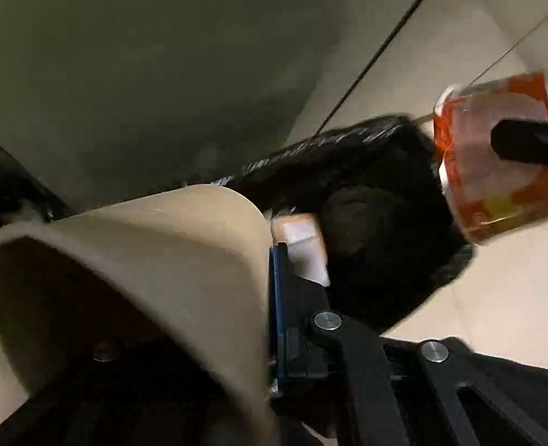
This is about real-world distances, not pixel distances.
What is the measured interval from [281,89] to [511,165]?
9.98 inches

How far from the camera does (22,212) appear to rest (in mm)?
404

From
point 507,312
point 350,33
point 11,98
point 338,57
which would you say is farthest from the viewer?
point 507,312

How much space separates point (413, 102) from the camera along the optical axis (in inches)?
21.41

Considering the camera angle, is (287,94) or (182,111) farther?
(287,94)

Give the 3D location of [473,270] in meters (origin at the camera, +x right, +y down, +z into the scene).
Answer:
(0.462, 0.126, 0.690)

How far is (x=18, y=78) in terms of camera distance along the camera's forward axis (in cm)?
15.6

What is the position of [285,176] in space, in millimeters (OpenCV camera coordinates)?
(12, -50, 364)

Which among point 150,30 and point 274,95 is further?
point 274,95

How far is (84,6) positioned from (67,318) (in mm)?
156

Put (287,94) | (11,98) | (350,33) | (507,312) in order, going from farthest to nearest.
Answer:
(507,312)
(287,94)
(350,33)
(11,98)

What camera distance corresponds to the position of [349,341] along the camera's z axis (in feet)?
0.242

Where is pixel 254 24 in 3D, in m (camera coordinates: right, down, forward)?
(-0.014, -0.141, 0.213)

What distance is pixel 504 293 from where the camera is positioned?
692mm

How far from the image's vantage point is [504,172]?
0.418 ft

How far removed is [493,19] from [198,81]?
385 mm

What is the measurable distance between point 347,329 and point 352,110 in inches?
17.61

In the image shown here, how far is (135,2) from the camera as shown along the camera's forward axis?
0.149 m

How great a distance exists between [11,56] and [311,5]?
0.211 meters

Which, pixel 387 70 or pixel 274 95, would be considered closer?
pixel 274 95

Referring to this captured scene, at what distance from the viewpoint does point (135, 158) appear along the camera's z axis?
0.350 m

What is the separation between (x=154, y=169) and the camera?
403 mm

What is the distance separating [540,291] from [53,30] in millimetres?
1077
